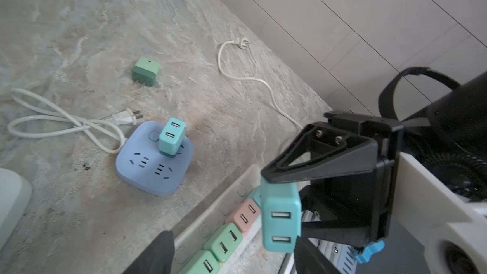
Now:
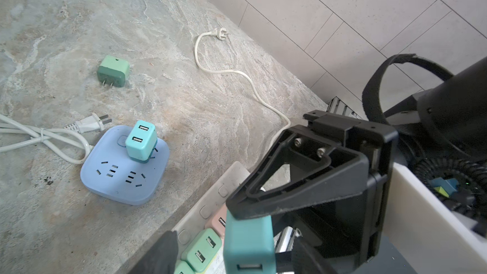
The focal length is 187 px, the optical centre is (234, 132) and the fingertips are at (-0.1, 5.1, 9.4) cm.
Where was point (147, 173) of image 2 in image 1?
[174, 167]
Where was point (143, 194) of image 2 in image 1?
[170, 187]
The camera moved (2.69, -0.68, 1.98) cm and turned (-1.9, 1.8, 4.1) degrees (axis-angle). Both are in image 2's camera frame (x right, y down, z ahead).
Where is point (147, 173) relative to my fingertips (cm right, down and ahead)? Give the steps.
In image 1: (174, 167)
Lens distortion: small
With the camera's turn undone = (174, 167) rotated by (1.9, -1.8, -4.1) degrees = (170, 165)
Parallax in x = 170 − 147 = 23 px
Pixels from centre = 170 − 234 = -64 px
Depth = (focal length × move right − pixels from centre × move ahead) / parallax = (187 × 2.69 − (-64) × 1.98) / 23 = (503.03 − (-126.72)) / 23 = 629.75 / 23 = 27.4 cm
Right of the camera ≈ -12.6 cm
Down from the camera ≈ 5.6 cm
Offset = (right, down, depth) − fingertips = (-12.6, 5.6, 27.4) − (-0.1, 5.1, 9.4) = (-12.5, 0.5, 18.0) cm
Is that point where the fingertips would close? no
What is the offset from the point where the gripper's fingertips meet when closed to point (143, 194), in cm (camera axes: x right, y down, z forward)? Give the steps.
In image 1: (170, 187)
Lens distortion: small
With the camera's turn undone = (170, 187) rotated by (1.9, -1.8, -4.1) degrees = (168, 186)
Parallax in x = 168 − 143 = 25 px
Pixels from centre = 168 − 234 = -66 px
Depth = (focal length × move right − pixels from centre × move ahead) / parallax = (187 × 2.69 − (-66) × 1.98) / 25 = (503.03 − (-130.68)) / 25 = 633.71 / 25 = 25.3 cm
Right of the camera ≈ -12.2 cm
Down from the camera ≈ 7.8 cm
Offset = (right, down, depth) − fingertips = (-12.2, 7.8, 25.3) − (-0.1, 5.1, 9.4) = (-12.1, 2.7, 15.9) cm
Is that point where the fingertips would close? no
